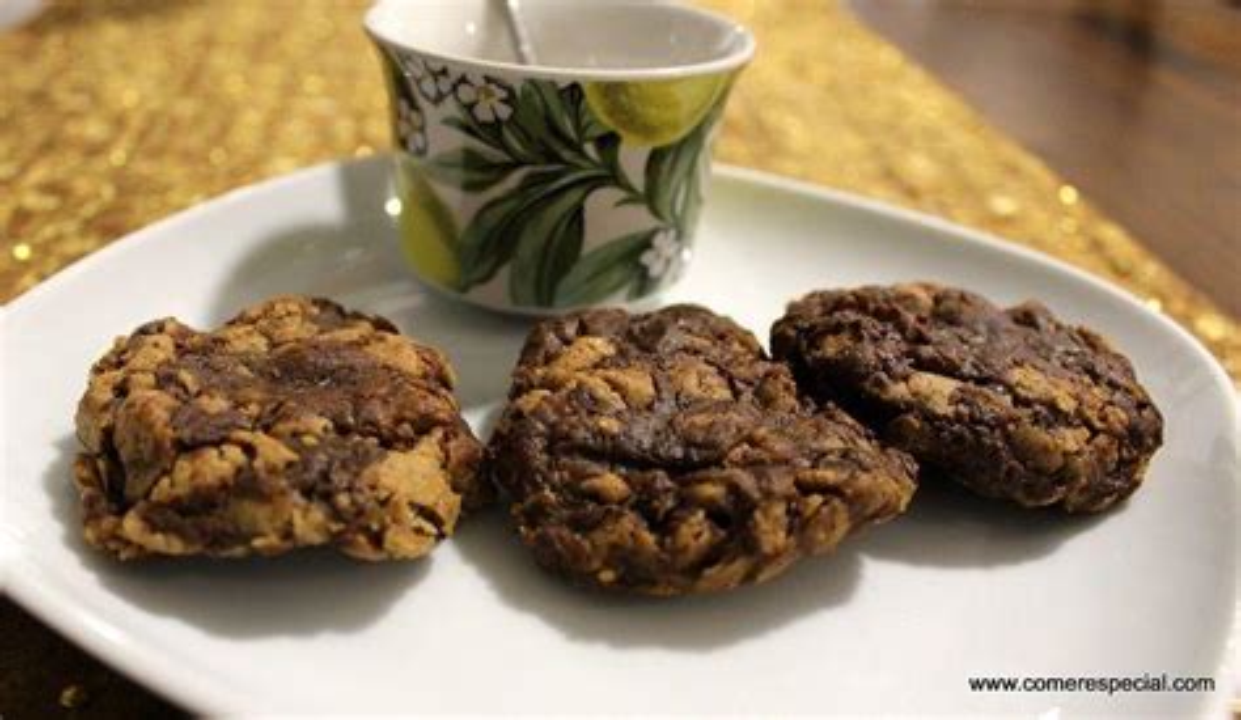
Estimate the camera's range to the cookie with chocolate chunk at 676,454. I need it in centimetres.

28.9

the point at 45,417 vs the point at 593,210, which is further away

point at 593,210

What distance is the point at 509,163 from the camera at (centimetres)?

34.5

i need the depth for the point at 40,323
I need it in centimetres.

32.1

